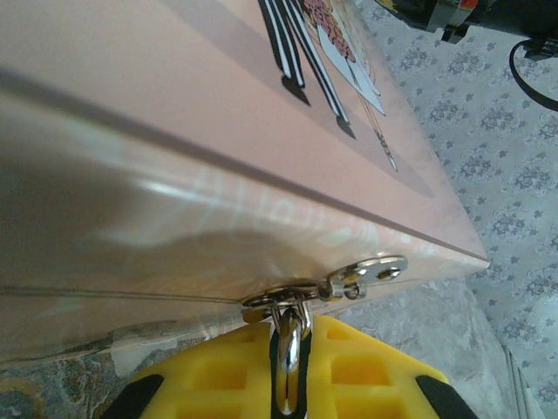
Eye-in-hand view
(1) Is distance camera to the point at (511, 170) smaller than 0.3 m?
[A] Yes
[B] No
Solution: [B]
(2) Which sits closer to the camera, the point at (422, 295) or the point at (479, 322), in this frame?
[A] the point at (422, 295)
[B] the point at (479, 322)
Solution: [A]
(3) What depth does the camera see the point at (17, 359) at?
[A] 0.025 m
[B] 0.044 m
[C] 0.076 m
[D] 0.015 m
Solution: [C]
(4) How far does the point at (479, 322) sit from the point at (306, 299)?
[A] 0.537 m
[B] 0.338 m
Solution: [A]
